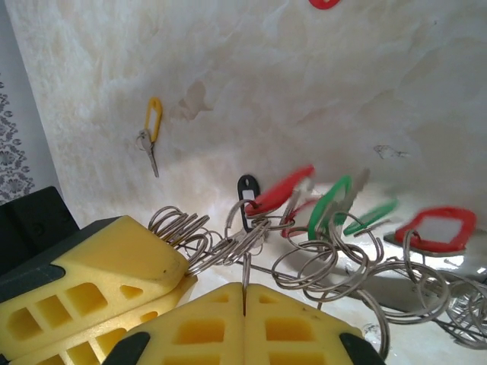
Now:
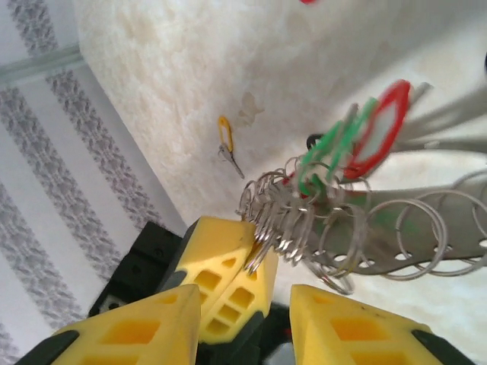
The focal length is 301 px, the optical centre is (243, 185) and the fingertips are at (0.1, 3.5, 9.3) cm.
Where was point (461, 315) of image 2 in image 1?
out of view
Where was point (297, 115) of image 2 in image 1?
[251, 130]
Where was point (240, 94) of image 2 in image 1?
[190, 81]
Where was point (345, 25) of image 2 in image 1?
[350, 53]
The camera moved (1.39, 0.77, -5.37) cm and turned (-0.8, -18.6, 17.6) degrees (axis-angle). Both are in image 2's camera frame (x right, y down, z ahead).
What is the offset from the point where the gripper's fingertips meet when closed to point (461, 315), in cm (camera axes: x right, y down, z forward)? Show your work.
In image 1: out of view, so can't triangulate
Depth by eye ≈ 22.4 cm
Right of the camera ≈ 16.5 cm
Down from the camera ≈ 9.9 cm
From the fingertips = (right, down, depth) − fingertips = (16.5, 9.9, 22.4) − (0.1, 3.5, 9.3) = (16.4, 6.4, 13.1) cm
Between the fingers? no
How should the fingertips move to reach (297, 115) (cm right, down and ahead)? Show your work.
In image 1: (251, 130)
Lens distortion: small
Corrected for the turn = (251, 130) rotated by (0.8, 18.6, -17.6) degrees = (332, 107)
Shift in x = 332 − 297 = 35 px
Pixels from centre = 332 − 243 = 89 px
Depth = (focal length × move right − pixels from centre × move ahead) / shift = (301 × 1.39 − 89 × (-5.37)) / 35 = (418.39 − (-477.93)) / 35 = 896.32 / 35 = 25.6 cm
Right of the camera = (x − centre x) × depth / focal length = (297 − 243) × 25.6 / 301 = 4.6 cm
Down from the camera = (y − centre y) × depth / focal length = (115 − 185) × 25.6 / 301 = -6.0 cm
From the fingertips = (right, down, depth) − fingertips = (4.6, -6.0, 25.6) − (0.1, 3.5, 9.3) = (4.5, -9.5, 16.3) cm
Between the fingers? no
